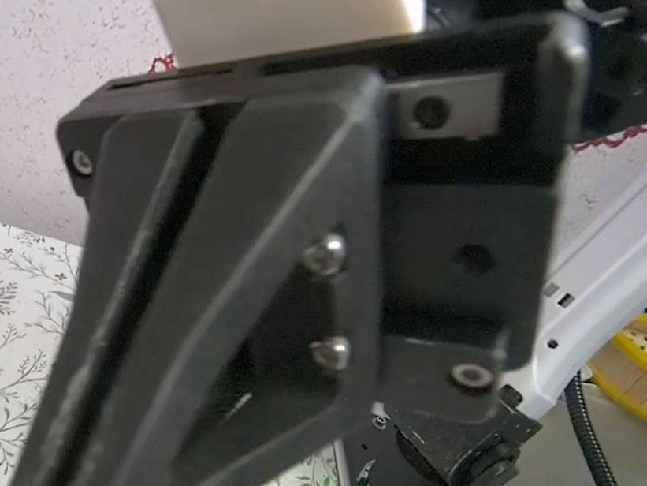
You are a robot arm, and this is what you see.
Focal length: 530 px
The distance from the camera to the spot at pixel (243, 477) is 9 cm.
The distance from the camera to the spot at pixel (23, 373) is 42 cm.
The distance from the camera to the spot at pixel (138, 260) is 8 cm.
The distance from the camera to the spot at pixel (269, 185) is 9 cm.
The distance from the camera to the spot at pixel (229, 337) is 8 cm.
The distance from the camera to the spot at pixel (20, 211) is 66 cm.
